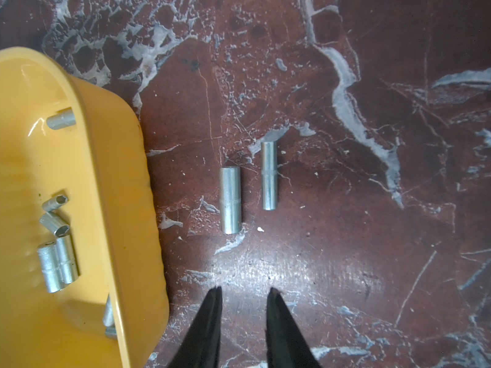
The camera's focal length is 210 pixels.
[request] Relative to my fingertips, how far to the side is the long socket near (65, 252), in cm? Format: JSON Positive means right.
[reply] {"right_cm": -18.3}
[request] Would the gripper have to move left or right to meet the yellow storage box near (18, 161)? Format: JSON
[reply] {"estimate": "left"}
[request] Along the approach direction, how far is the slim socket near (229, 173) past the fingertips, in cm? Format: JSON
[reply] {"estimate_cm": 7.8}
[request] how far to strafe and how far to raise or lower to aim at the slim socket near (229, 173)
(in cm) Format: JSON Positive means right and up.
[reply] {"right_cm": -1.1, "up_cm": 2.4}
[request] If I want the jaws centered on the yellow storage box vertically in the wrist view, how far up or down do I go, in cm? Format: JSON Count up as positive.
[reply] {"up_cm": 1.2}
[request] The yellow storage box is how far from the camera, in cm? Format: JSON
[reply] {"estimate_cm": 20.6}
